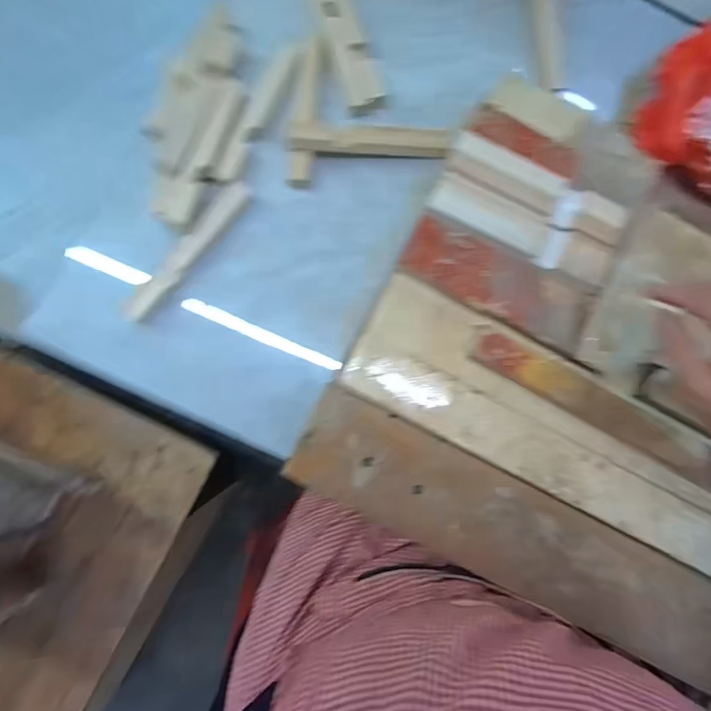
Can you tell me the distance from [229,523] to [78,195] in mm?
853

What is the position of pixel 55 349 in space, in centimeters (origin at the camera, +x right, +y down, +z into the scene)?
(-25.6, -0.5, 39.9)

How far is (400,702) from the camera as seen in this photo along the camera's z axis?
0.207 metres

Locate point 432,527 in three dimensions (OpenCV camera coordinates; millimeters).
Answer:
(67, 144, 371)

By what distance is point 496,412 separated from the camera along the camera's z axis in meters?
0.355

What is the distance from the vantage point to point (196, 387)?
0.406 m

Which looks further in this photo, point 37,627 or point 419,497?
point 37,627

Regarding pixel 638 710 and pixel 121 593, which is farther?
pixel 121 593

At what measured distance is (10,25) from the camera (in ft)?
1.380

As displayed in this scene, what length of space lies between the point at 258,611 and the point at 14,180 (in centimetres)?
44.4

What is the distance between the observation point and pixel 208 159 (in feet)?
1.282

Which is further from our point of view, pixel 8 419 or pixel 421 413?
pixel 8 419

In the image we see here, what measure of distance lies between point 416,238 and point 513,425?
0.567 feet

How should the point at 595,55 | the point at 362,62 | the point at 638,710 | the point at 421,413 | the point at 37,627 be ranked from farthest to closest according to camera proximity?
the point at 37,627 > the point at 595,55 > the point at 362,62 > the point at 421,413 > the point at 638,710

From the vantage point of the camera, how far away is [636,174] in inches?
14.27

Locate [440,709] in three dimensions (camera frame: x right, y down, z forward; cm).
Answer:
(3.9, 15.9, 19.9)

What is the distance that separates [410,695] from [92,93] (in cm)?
56.6

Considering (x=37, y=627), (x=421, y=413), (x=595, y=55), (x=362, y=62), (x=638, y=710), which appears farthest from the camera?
(x=37, y=627)

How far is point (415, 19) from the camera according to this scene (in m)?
0.427

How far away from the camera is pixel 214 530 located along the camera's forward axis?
1.067 meters

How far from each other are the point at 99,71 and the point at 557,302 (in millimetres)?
493

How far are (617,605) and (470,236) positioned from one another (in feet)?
1.098

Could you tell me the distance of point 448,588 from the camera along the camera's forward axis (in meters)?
0.344
